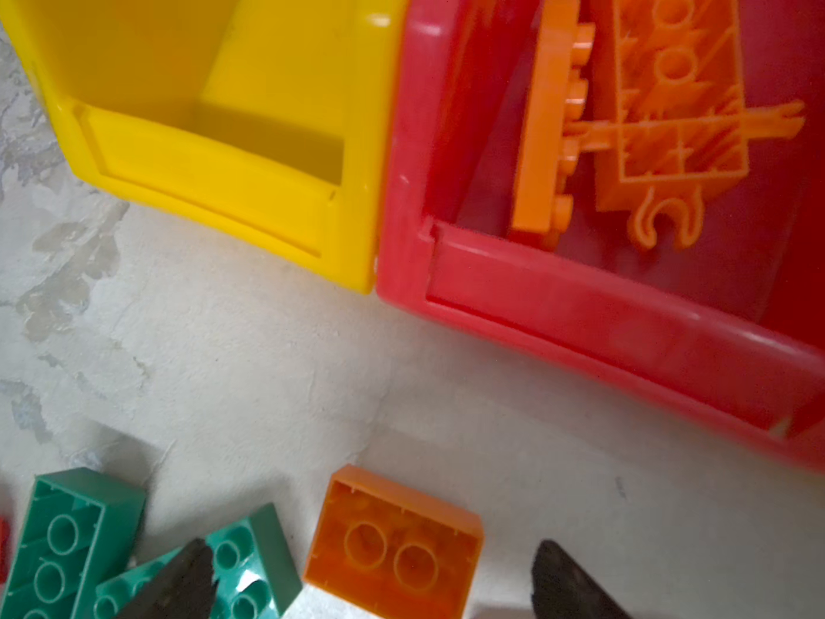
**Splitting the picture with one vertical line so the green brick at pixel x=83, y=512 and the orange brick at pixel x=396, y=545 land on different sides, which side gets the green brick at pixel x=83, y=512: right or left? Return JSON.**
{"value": "left"}

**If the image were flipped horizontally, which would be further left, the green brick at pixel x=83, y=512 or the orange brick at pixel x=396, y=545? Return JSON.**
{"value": "the orange brick"}

